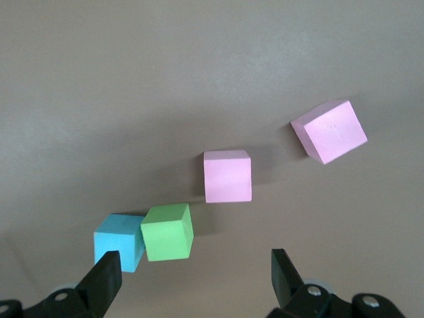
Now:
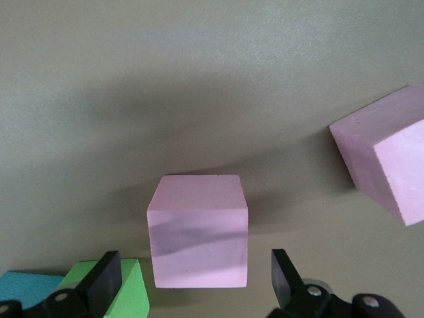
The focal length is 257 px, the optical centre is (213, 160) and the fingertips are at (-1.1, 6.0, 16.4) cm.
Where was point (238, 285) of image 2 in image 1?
[246, 199]
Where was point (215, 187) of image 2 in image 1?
[233, 153]
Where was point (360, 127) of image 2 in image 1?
[302, 120]
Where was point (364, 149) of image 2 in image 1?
[302, 129]
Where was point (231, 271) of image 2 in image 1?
[243, 191]
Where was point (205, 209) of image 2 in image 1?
[231, 159]
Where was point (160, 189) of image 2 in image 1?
[206, 155]
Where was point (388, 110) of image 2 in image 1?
[315, 112]
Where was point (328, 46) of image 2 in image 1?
[286, 83]
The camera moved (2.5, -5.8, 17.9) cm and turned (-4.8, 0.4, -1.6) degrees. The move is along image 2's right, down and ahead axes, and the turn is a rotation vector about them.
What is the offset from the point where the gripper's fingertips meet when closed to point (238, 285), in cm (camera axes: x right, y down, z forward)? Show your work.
Same point in image 1: (246, 199)
Lens distortion: small
With the camera's turn undone = (246, 199) rotated by (4.8, -0.4, 1.6) degrees = (243, 178)
Parallax in y = 178 − 285 = -107 px
Pixels from centre = 178 − 160 = 18 px
Depth = (focal length × move down − pixels from centre × move ahead) ÷ parallax = (257 × (-5.8) − 18 × 17.9) ÷ (-107) = (-1490.6 − 322.2) ÷ (-107) = -1812.8 ÷ (-107) = 16.9 cm
Right of the camera = (x − centre x) × depth ÷ focal length = (238 − 213) × 16.9 ÷ 257 = 1.6 cm
Down from the camera = (y − centre y) × depth ÷ focal length = (285 − 160) × 16.9 ÷ 257 = 8.2 cm
From the fingertips = (right, down, depth) − fingertips = (1.6, 8.2, 16.9) − (-1.1, 6.0, 16.4) = (2.7, 2.2, 0.5) cm
Between the fingers? no
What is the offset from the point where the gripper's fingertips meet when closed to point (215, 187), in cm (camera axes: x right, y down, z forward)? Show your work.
Same point in image 1: (233, 153)
Lens distortion: small
With the camera's turn undone = (233, 153) rotated by (4.8, -0.4, 1.6) degrees = (232, 132)
Parallax in y = 132 − 187 = -55 px
Pixels from centre = 132 − 160 = -28 px
Depth = (focal length × move down − pixels from centre × move ahead) ÷ parallax = (257 × (-5.8) − (-28) × 17.9) ÷ (-55) = (-1490.6 − (-501.2)) ÷ (-55) = -989.4 ÷ (-55) = 18.0 cm
Right of the camera = (x − centre x) × depth ÷ focal length = (215 − 213) × 18.0 ÷ 257 = 0.1 cm
Down from the camera = (y − centre y) × depth ÷ focal length = (187 − 160) × 18.0 ÷ 257 = 1.9 cm
From the fingertips = (right, down, depth) − fingertips = (0.1, 1.9, 18.0) − (-1.1, 6.0, 16.4) = (1.2, -4.1, 1.6) cm
Between the fingers? no
